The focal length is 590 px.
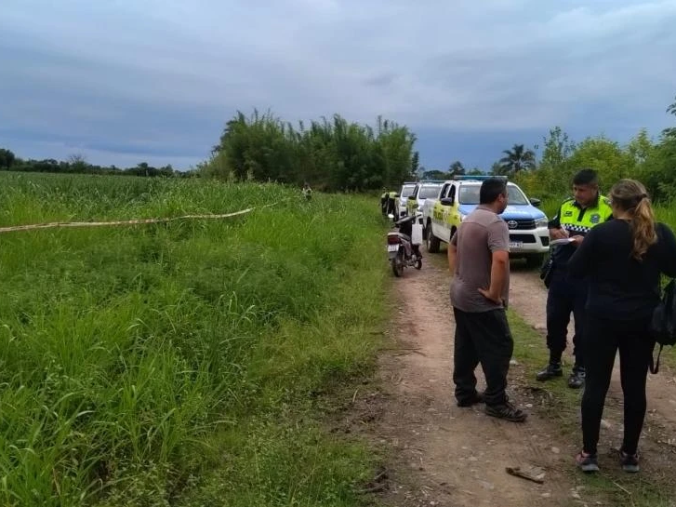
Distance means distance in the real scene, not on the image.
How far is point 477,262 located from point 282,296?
303 centimetres

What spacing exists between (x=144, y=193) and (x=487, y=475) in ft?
34.8

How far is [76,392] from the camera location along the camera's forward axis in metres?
3.65

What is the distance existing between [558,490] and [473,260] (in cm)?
165

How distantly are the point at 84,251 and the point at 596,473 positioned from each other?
5.82m

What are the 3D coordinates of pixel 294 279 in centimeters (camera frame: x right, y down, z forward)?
(-55, 33, 754)

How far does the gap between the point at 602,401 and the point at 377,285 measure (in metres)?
5.70

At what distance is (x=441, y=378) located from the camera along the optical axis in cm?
545

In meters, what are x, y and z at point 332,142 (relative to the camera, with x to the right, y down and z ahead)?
(-0.33, -6.79, 36.26)

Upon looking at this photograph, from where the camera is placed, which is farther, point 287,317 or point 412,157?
point 412,157

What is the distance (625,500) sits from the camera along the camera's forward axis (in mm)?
3316

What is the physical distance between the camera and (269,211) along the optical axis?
1224 centimetres

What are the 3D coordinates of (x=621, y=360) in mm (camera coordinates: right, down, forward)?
(1741, 656, 3591)

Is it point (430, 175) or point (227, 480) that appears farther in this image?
point (430, 175)

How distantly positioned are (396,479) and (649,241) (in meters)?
2.04

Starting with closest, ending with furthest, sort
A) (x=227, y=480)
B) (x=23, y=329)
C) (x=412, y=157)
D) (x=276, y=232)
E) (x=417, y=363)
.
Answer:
(x=227, y=480) → (x=23, y=329) → (x=417, y=363) → (x=276, y=232) → (x=412, y=157)

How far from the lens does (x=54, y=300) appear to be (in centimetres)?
500

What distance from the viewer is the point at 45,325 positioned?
4.45 metres

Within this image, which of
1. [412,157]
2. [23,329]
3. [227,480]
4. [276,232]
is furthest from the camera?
[412,157]

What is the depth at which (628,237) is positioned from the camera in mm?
3360

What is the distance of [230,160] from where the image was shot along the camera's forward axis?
3419 cm

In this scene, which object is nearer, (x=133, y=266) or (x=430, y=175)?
(x=133, y=266)

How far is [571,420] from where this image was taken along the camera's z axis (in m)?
4.39
